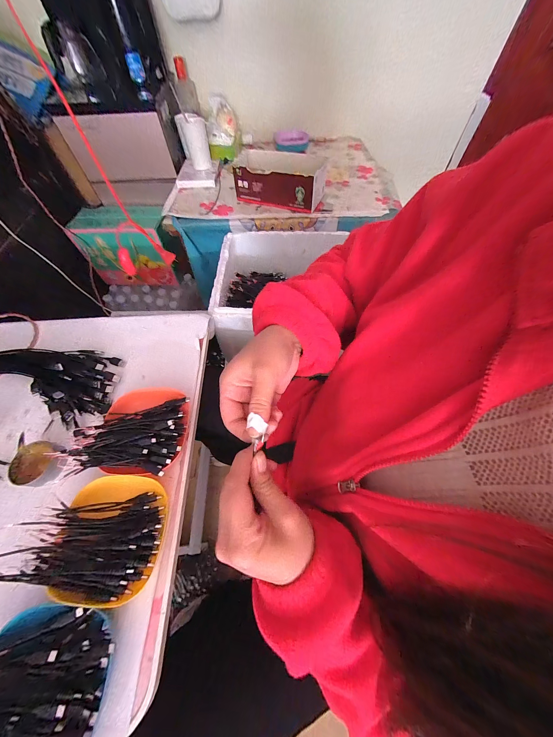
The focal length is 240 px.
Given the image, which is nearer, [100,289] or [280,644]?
[280,644]

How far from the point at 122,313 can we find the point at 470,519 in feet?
3.626

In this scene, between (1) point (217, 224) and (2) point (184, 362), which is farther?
(1) point (217, 224)

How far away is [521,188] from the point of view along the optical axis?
161 millimetres

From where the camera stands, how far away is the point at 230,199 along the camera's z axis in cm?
73.9

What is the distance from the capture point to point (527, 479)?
150mm

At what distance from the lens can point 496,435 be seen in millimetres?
169

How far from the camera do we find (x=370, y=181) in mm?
788

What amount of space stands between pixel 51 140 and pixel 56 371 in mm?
845

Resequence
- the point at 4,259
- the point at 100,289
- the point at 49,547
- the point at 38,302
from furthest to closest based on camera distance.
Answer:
the point at 100,289 → the point at 38,302 → the point at 4,259 → the point at 49,547

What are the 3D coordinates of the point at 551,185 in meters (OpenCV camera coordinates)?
(0.173, -0.115, 0.149)

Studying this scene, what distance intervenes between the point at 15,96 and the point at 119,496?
46.02 inches

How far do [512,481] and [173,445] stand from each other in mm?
370

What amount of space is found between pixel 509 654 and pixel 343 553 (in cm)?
11.0

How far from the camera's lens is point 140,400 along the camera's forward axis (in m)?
0.408

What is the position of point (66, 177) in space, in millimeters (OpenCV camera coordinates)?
(-714, -649, 805)

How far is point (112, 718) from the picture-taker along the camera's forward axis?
251mm

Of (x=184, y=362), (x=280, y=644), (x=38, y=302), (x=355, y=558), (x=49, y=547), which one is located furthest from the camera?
(x=38, y=302)

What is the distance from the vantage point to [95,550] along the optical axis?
303mm

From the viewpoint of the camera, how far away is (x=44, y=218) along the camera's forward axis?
74.9 centimetres

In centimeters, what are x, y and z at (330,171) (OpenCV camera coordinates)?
(18.7, -68.1, 82.0)

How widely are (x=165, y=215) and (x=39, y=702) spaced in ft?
2.993

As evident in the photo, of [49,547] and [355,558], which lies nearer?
[355,558]
